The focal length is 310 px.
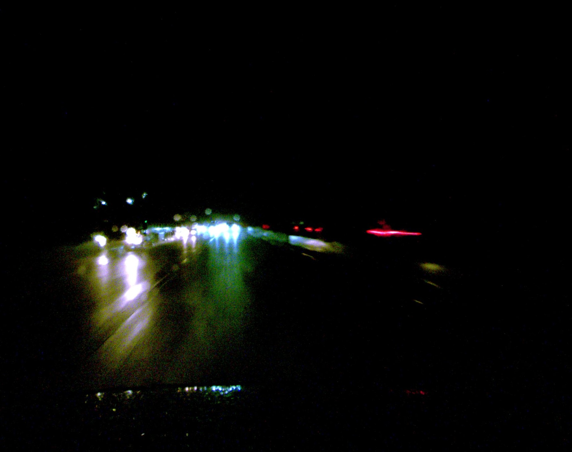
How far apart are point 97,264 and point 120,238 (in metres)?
6.36

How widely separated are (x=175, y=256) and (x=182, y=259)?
2.10 metres

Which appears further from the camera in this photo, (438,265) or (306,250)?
(306,250)

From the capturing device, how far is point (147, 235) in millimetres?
22197

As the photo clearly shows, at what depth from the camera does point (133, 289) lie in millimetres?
7746

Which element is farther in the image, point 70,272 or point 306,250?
point 306,250

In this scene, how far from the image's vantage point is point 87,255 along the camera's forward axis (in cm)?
1690

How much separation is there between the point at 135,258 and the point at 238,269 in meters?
7.33

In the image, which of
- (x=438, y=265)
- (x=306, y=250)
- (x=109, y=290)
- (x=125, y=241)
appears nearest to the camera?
(x=438, y=265)

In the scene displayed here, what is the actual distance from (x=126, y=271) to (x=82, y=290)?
314 centimetres

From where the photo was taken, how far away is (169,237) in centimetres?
3077

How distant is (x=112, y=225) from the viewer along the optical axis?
741 inches

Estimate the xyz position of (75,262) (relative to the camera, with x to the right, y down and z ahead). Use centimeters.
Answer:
(-1027, 180, 1370)

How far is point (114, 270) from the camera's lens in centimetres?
1092

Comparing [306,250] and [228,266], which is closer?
[228,266]

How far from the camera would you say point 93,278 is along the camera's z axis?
9.26 meters

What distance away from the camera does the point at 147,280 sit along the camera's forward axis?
9028mm

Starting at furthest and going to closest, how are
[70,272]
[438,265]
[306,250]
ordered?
[306,250]
[70,272]
[438,265]

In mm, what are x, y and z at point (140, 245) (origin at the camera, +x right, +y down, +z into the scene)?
(-10074, 1402, 20378)

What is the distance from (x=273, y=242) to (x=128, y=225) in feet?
35.6

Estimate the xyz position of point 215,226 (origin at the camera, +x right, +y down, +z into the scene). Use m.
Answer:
(-17.75, 0.22, 77.62)

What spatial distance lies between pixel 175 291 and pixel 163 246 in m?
16.4

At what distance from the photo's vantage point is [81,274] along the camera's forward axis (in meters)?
10.1
